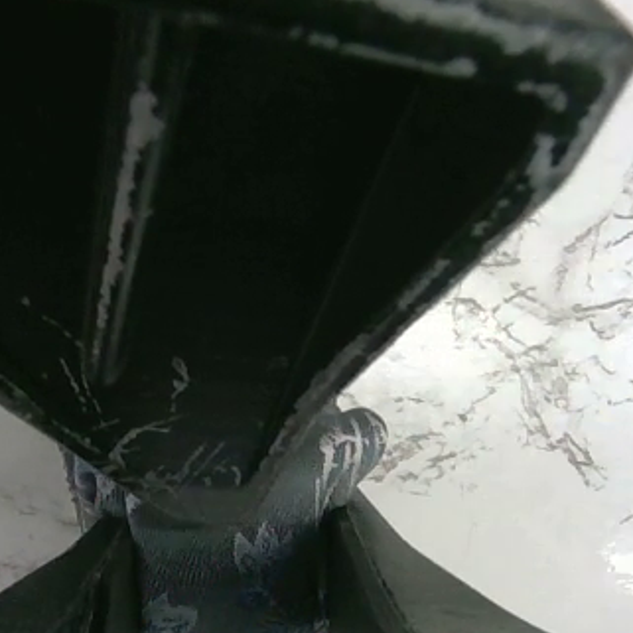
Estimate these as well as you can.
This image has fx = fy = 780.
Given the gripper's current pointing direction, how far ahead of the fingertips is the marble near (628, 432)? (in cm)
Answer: ~2.7 centimetres
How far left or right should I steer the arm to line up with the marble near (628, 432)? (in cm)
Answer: right 9.0 centimetres
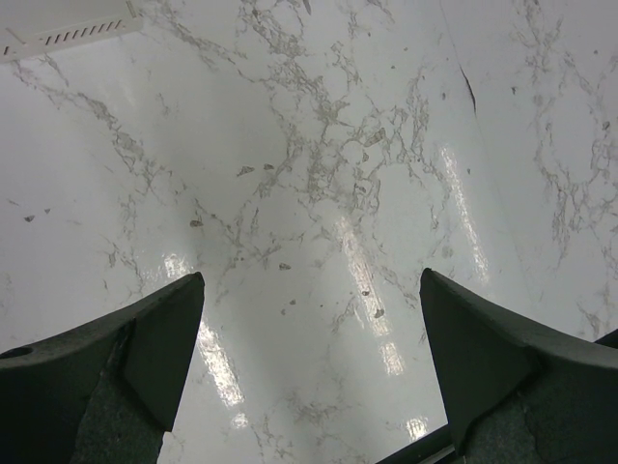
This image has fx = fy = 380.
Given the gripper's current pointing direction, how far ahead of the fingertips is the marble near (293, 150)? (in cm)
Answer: ~19.5 centimetres
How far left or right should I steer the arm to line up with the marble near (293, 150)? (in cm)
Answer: left 1.7 centimetres
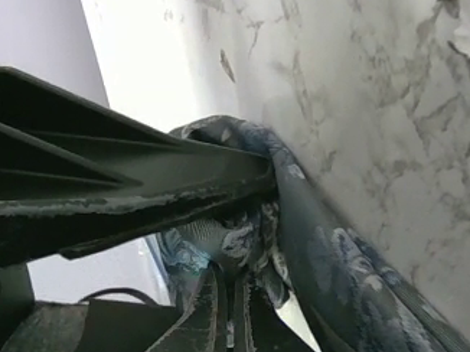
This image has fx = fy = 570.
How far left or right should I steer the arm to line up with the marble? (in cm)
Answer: right 3.0 centimetres
